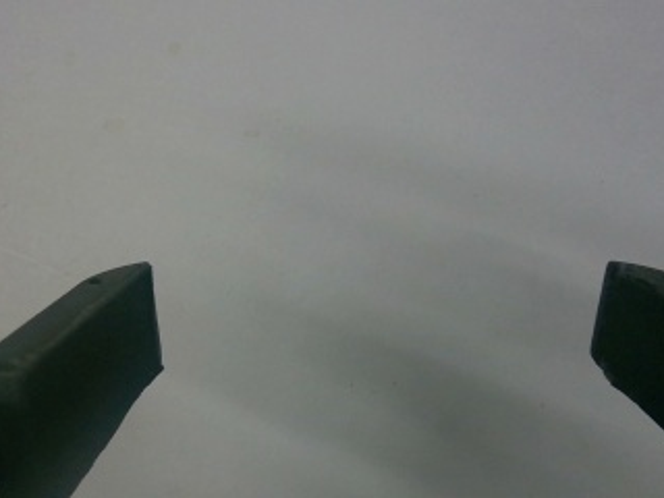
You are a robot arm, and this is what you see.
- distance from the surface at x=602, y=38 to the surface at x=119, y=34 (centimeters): 20.7
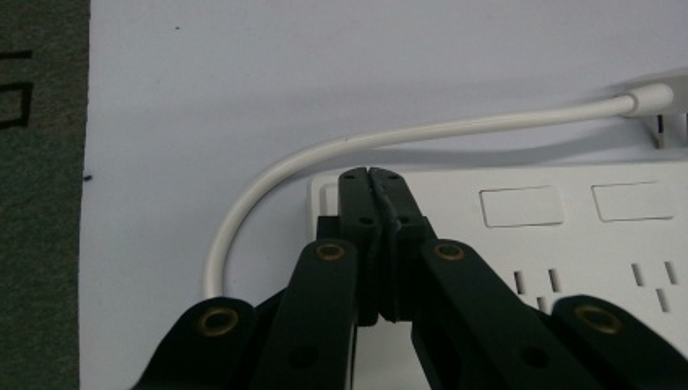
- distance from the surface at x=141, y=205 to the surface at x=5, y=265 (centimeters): 88.0
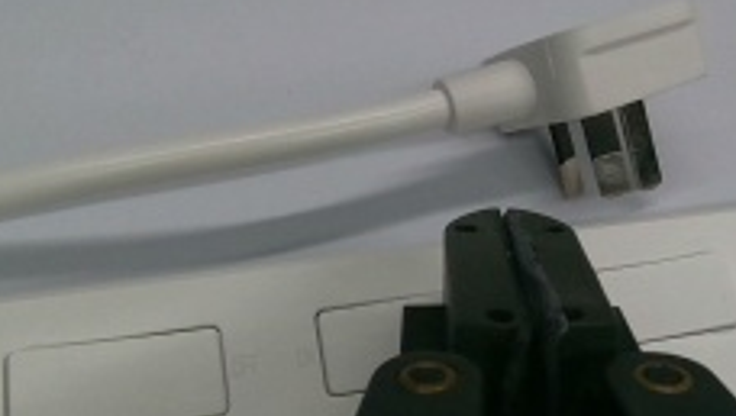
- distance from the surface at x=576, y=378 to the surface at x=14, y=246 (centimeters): 10.8
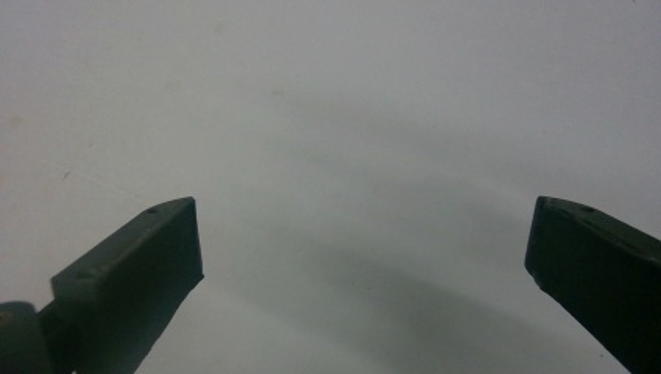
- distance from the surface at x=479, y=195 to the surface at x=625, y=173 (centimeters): 6.3
